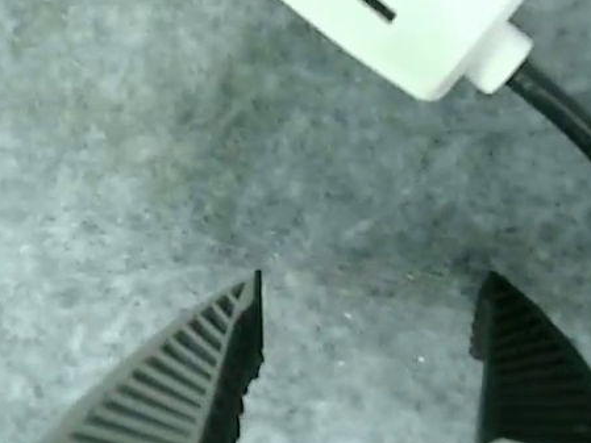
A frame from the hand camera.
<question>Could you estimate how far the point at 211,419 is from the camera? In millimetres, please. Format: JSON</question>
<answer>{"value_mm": 89}</answer>
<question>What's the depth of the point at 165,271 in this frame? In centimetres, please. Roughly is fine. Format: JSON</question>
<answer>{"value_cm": 13}</answer>
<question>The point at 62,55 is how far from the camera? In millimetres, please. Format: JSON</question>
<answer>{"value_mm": 115}</answer>
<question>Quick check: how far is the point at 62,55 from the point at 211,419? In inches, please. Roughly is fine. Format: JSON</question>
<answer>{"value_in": 3}</answer>
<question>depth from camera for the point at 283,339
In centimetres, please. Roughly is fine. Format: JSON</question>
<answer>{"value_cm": 13}</answer>
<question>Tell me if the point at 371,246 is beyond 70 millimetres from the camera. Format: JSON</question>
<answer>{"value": true}</answer>
